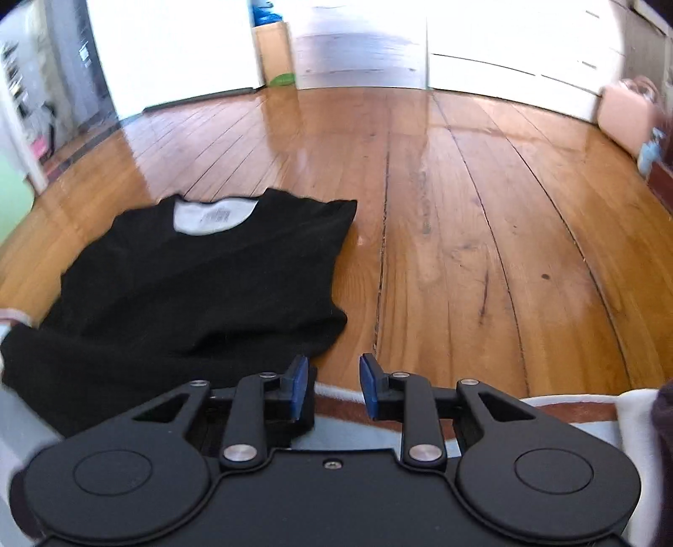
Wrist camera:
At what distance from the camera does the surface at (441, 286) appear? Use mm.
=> 290 millimeters
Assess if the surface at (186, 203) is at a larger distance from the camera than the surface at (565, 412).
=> Yes
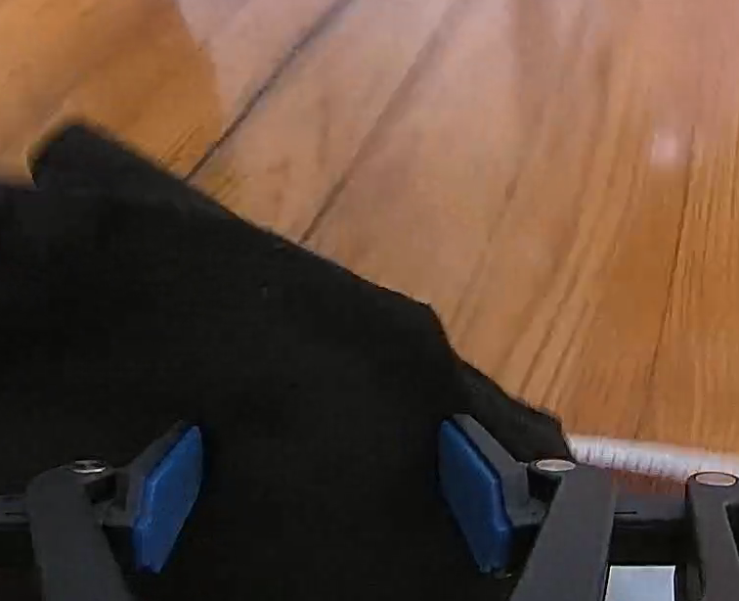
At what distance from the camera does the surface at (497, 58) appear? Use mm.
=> 362 millimeters
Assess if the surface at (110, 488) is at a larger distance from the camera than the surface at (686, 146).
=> No
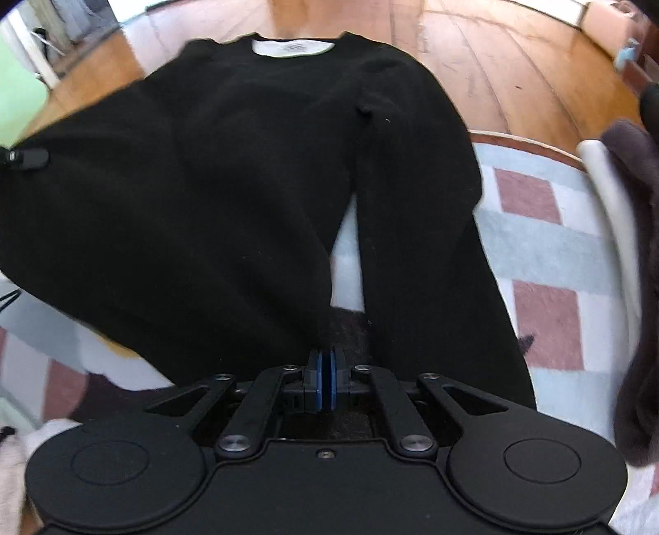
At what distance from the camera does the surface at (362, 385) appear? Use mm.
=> 95 millimeters
